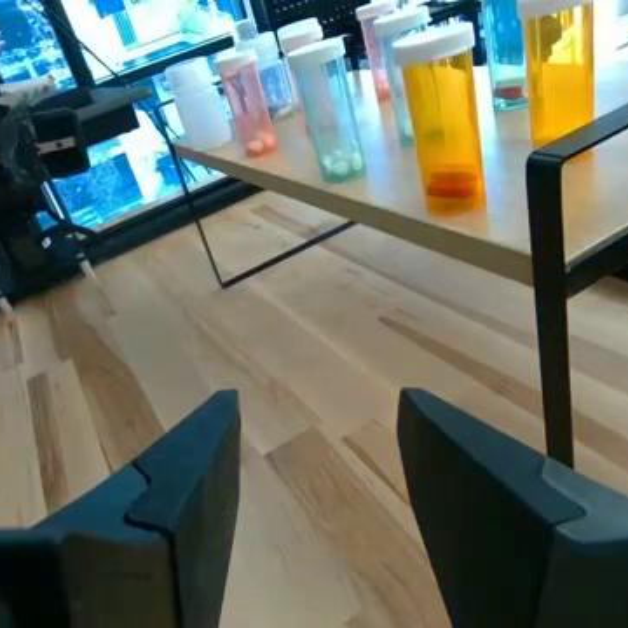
Passing an item from the spot of the bottle seen at (316, 61) to the spot of the white cap seen at (431, 44), which image direction does it move: left or right?
A) left B) right
Answer: B) right
A guess about which side of the white cap seen at (431, 44) the bottle seen at (316, 61) is on turned out correct. Which side was guessed, left or right?
A) right B) left
Answer: B) left
